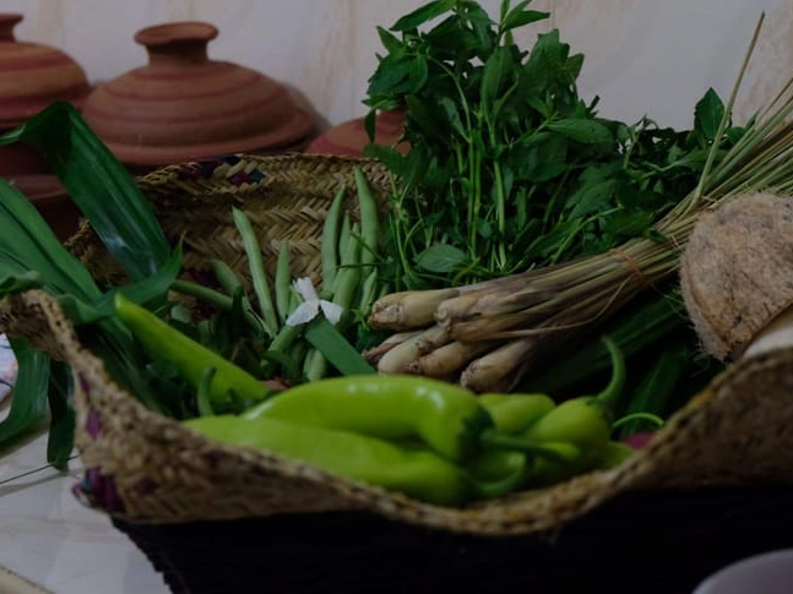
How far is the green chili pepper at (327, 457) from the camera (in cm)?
70.2
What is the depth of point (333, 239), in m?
1.122
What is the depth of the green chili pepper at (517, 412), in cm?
73.6
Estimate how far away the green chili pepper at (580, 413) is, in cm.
71.8
